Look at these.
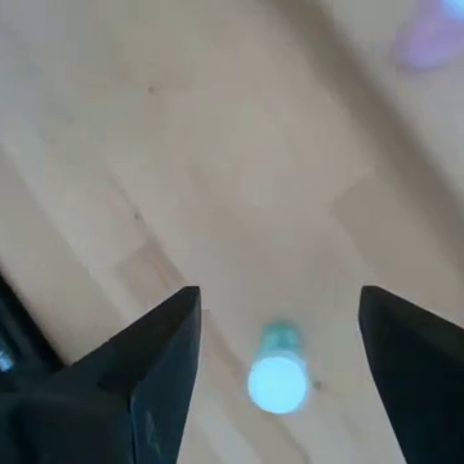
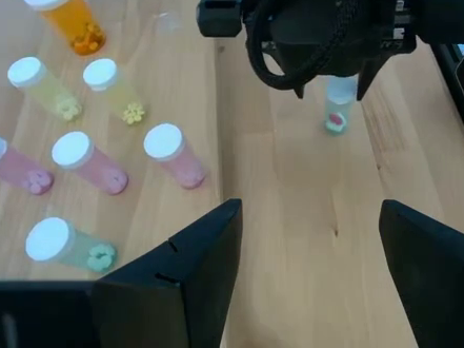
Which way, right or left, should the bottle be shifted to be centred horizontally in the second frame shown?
right
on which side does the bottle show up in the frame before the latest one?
right
